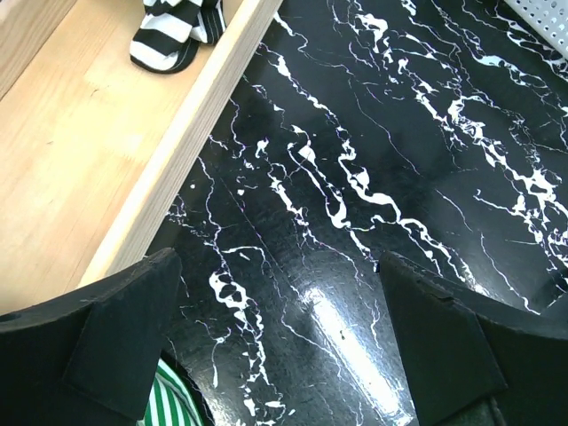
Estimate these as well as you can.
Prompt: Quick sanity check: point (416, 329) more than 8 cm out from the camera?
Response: Yes.

